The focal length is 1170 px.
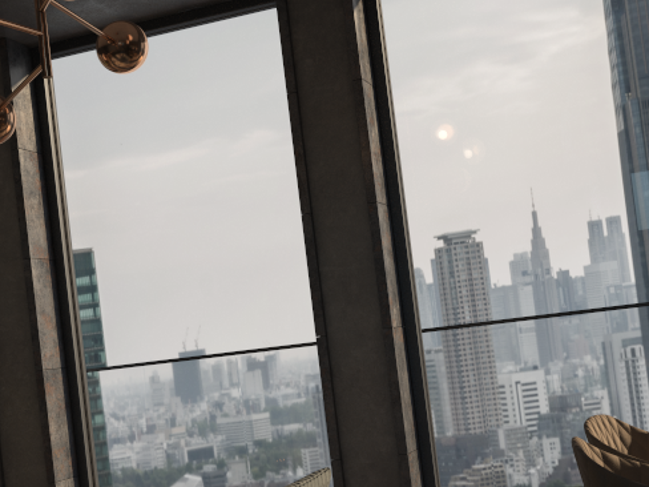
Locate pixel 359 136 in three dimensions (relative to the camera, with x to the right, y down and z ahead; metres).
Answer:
(0.16, -0.51, 5.69)

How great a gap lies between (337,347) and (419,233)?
0.71 m

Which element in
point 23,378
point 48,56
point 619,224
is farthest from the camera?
point 23,378

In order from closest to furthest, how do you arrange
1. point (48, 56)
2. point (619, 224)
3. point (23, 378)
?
point (48, 56) < point (619, 224) < point (23, 378)

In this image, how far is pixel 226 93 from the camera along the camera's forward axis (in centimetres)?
623

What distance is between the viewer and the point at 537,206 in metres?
5.74

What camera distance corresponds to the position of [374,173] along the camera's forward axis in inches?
224

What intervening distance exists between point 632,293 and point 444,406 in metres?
1.03

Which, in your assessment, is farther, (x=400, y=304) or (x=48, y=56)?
(x=400, y=304)

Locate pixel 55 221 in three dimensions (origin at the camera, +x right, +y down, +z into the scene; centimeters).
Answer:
(-149, -12, 644)

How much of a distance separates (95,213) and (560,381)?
2.63 metres

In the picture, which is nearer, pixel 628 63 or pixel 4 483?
pixel 628 63

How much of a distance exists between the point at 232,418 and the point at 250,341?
421 millimetres

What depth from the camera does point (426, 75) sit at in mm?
5926

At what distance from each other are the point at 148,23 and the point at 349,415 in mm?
2371

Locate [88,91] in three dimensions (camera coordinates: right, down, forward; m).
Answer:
(-1.30, -0.84, 6.46)

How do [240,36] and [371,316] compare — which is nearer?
[371,316]

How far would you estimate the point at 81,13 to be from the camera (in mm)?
6083

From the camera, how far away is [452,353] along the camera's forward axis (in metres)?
5.81

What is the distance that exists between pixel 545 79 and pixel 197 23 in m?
1.85

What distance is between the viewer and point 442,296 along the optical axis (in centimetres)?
584

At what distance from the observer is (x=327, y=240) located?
226 inches

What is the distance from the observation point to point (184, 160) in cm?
628
